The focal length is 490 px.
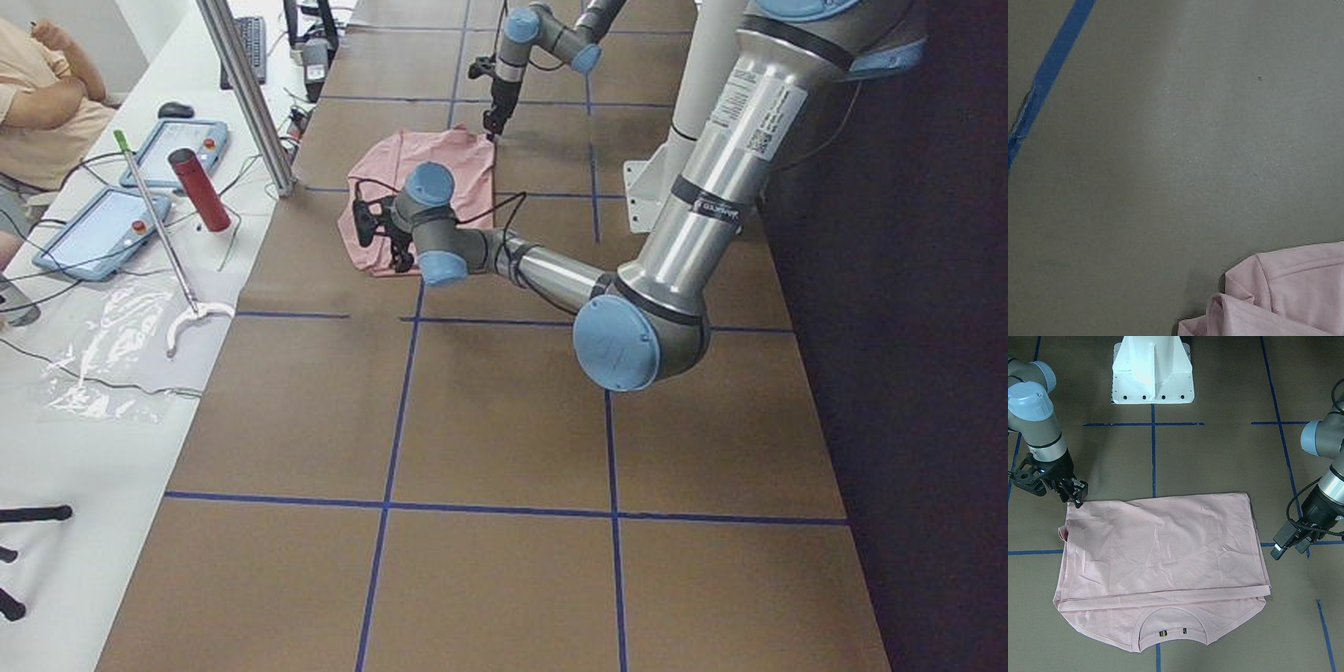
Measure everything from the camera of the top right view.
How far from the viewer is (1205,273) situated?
0.908 ft

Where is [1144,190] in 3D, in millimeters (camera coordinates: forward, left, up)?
(278, 18, -13)

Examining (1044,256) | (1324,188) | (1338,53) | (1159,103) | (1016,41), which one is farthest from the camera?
(1338,53)

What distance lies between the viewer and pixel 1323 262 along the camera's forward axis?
31.1 cm

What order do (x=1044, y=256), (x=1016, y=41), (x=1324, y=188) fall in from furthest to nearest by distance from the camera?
1. (x=1324, y=188)
2. (x=1016, y=41)
3. (x=1044, y=256)

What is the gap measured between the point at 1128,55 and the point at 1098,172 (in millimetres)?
78

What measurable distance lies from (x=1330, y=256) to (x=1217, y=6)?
0.614 feet

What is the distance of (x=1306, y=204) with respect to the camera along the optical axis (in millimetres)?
321

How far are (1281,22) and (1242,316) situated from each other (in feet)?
0.713

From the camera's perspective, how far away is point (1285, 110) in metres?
0.339

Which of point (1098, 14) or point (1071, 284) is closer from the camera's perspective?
point (1071, 284)

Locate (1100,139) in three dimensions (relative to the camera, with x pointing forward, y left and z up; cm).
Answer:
(27.7, 4.2, 1.6)

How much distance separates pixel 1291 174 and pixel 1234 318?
10.8cm

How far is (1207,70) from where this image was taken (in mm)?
322

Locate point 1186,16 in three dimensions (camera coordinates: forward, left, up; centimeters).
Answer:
(33.0, -0.7, 10.0)

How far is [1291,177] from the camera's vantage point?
1.061 ft

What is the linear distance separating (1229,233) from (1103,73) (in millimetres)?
119

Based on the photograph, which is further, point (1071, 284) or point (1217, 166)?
point (1217, 166)

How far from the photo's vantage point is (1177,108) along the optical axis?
30.4 cm

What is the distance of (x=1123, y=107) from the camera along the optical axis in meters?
0.289

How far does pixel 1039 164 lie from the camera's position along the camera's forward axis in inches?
10.21

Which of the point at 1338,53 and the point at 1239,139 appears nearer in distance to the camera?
the point at 1239,139

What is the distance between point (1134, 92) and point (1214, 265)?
11.2 centimetres
